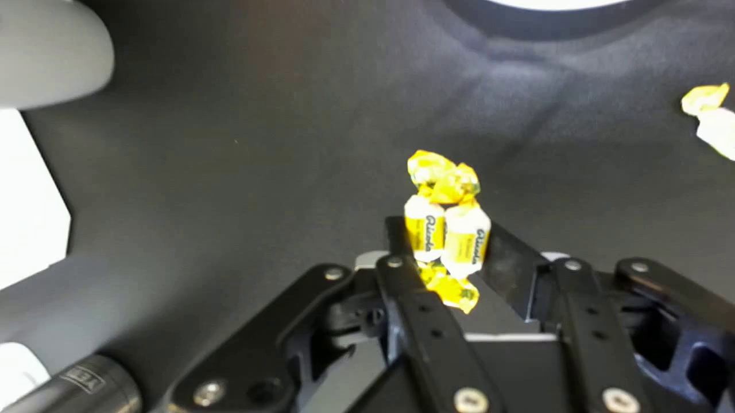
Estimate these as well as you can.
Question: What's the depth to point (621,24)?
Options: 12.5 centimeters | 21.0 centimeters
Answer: 21.0 centimeters

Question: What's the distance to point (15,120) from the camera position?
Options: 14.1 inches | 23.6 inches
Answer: 14.1 inches

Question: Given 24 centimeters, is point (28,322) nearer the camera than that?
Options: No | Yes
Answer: No

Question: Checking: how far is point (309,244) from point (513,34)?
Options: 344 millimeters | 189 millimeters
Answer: 189 millimeters

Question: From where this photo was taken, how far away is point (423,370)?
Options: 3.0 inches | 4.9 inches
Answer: 3.0 inches

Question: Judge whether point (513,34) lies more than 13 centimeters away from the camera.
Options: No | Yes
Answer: Yes

